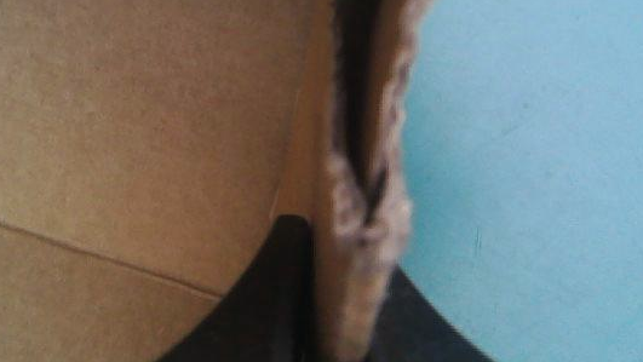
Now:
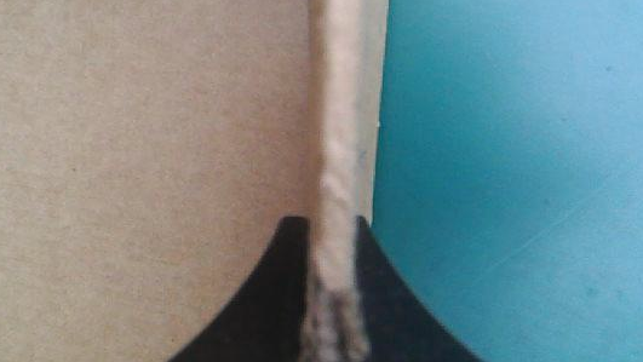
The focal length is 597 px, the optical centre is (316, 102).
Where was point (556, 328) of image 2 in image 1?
[528, 194]
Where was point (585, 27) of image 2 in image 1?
out of view
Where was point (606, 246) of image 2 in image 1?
[572, 137]
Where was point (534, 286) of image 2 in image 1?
[518, 162]
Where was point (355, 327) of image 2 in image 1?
on the gripper
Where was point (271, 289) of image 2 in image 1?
on the gripper
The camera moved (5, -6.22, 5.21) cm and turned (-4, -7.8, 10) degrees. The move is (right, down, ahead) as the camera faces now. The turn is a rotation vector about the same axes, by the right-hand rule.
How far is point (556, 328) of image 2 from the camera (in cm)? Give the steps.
Match in image 1: (528, 194)
Lens distortion: small
Without the rotation = (528, 194) rotated by (4, 7.8, -10) degrees = (633, 109)
Shift in y = 109 - 328 = -219 px
Pixels from centre = 109 - 102 = 7 px
Depth = (focal length · move down - pixels from centre · move ahead) / shift = (597 · (-6.22) - 7 · 5.21) / (-219) = (-3713.34 - 36.47) / (-219) = -3749.81 / (-219) = 17.1 cm
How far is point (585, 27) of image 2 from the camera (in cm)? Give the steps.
Match in image 1: out of view, so can't triangulate
Estimated depth ≈ 16.2 cm
